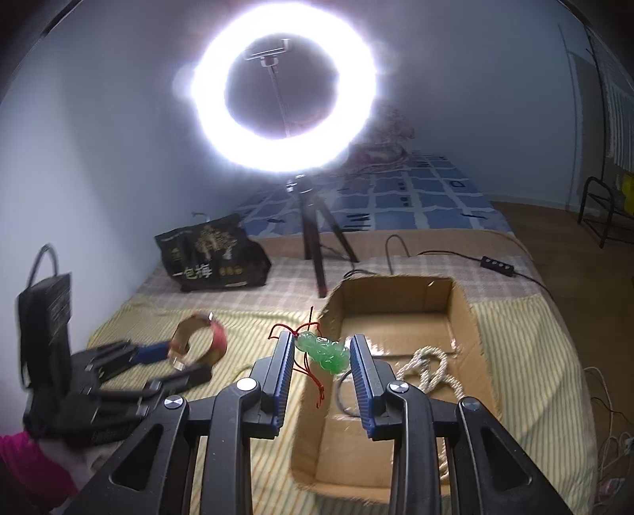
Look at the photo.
Is the spot at (x=139, y=336) less than 80 centimeters out from the lens?

yes

If I'm looking through this camera, how far away is the spot at (x=269, y=480) in cm?

18.6

the spot at (x=127, y=197) or the spot at (x=343, y=86) nearer to camera

spot at (x=343, y=86)

